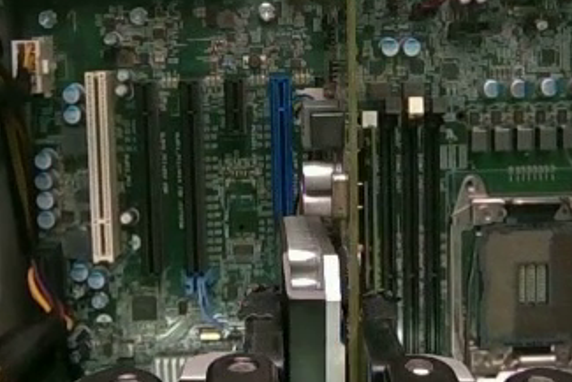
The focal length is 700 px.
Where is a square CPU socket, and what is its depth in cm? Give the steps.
Pixel: (534, 264)
Endpoints: (532, 343), (535, 225)
Span in pixels = sqrt((535 - 532)^2 + (343 - 225)^2) = 118 px
Real span ≈ 5.6 cm
Distance = focal length * real span / span in pixels = 700 * 5.6 / 118 = 33.2 cm
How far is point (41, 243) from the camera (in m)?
0.315
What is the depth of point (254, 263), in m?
0.321
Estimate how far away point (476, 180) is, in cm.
31.9
